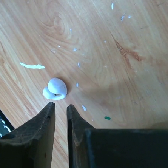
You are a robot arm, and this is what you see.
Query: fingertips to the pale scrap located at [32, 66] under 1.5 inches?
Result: no
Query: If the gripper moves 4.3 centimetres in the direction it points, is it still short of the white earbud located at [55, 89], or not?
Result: no
